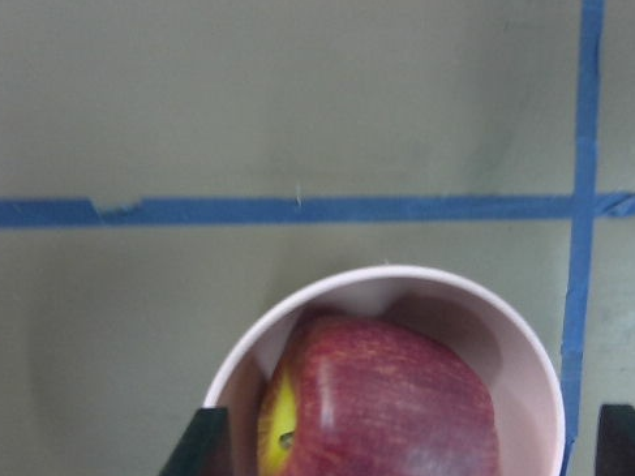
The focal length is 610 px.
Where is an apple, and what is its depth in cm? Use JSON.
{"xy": [378, 451], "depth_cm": 17.2}
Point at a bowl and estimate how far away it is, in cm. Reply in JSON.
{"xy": [440, 304], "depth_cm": 20.7}
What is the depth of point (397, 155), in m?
0.228
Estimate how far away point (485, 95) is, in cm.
23.2
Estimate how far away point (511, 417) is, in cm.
21.5
